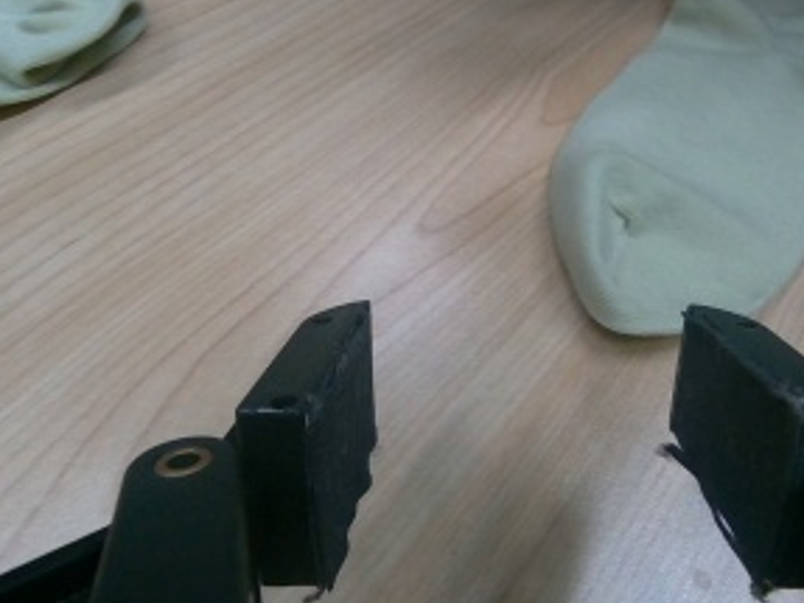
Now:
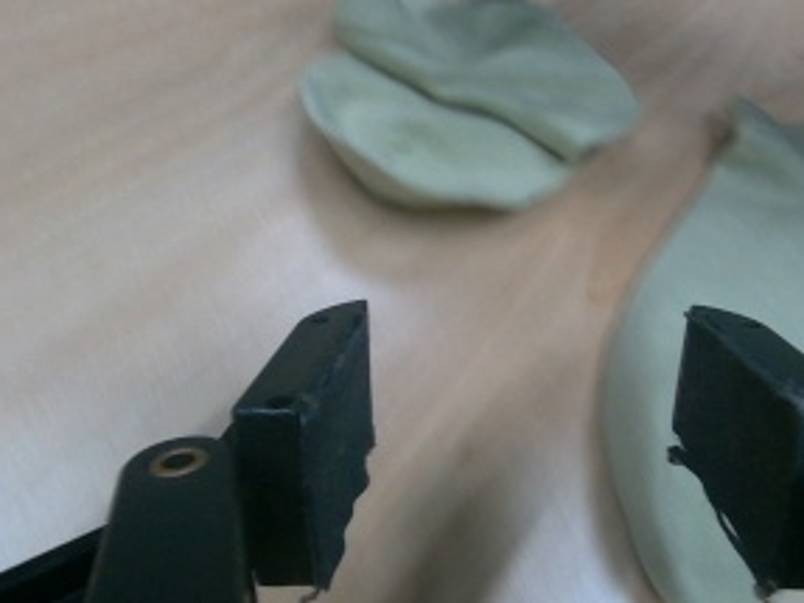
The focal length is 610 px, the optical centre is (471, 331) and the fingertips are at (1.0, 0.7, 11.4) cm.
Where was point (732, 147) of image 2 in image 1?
[680, 3]
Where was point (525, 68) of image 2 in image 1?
out of view
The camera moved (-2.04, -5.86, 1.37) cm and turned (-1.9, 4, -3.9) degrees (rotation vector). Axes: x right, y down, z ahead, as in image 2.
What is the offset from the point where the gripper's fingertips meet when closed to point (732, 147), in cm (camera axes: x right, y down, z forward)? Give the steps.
Same point in image 1: (680, 3)
Lens distortion: small
Without the rotation = (680, 3) rotated by (1.9, -4, 3.9) degrees = (659, -2)
Disparity in y = -2 - 147 = -149 px
Pixels from centre = -2 - 331 = -333 px
Depth = (focal length * move down - pixels from centre * move ahead) / disparity = (610 * (-5.86) - (-333) * 1.37) / (-149) = (-3574.6 - (-456.21)) / (-149) = -3118.39 / (-149) = 20.9 cm
Right of the camera = (x - centre x) * depth / focal length = (732 - 471) * 20.9 / 610 = 8.9 cm
Down from the camera = (y - centre y) * depth / focal length = (147 - 331) * 20.9 / 610 = -6.3 cm
Offset = (right, down, depth) - fingertips = (8.9, -6.3, 20.9) - (1.0, 0.7, 11.4) = (7.9, -7.0, 9.5) cm
Between the fingers? no
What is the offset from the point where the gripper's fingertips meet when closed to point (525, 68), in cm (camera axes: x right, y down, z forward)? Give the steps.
Same point in image 1: out of view, so can't triangulate
Depth ≈ 19.6 cm
Right of the camera = (x - centre x) * depth / focal length = (525 - 471) * 19.6 / 610 = 1.7 cm
Down from the camera = (y - centre y) * depth / focal length = (68 - 331) * 19.6 / 610 = -8.5 cm
Offset = (right, down, depth) - fingertips = (1.7, -8.5, 19.6) - (1.0, 0.7, 11.4) = (0.7, -9.2, 8.2) cm
Between the fingers? no
